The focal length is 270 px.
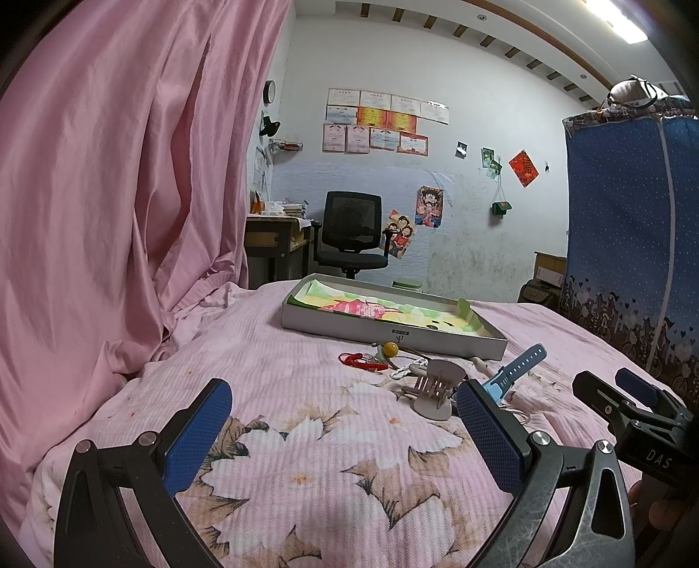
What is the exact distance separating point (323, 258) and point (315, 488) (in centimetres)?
171.3

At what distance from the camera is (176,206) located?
0.495m

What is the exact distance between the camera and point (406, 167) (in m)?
2.129

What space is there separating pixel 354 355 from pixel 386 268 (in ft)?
6.998

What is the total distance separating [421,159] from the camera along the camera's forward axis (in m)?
2.107

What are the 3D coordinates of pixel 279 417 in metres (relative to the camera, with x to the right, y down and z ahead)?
(-0.047, 0.080, 0.176)

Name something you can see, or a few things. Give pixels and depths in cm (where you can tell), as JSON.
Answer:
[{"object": "red cord", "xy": [356, 362]}, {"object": "beige hair clip", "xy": [437, 386], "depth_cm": 21.1}, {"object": "bed", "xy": [305, 458], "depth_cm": 14.5}]

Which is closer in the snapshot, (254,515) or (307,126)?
(254,515)

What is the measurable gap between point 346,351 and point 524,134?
3.204m

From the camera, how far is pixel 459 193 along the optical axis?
219.6cm

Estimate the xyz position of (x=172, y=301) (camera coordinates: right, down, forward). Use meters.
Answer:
(-0.501, -0.009, 0.666)

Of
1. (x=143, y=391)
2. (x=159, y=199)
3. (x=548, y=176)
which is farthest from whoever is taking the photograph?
(x=548, y=176)

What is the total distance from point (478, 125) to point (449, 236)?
4.120ft

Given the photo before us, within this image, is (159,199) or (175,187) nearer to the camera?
(159,199)

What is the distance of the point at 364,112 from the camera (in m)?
1.972

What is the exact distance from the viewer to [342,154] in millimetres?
2083

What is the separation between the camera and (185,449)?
0.065m

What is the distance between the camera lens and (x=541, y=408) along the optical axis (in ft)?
0.715
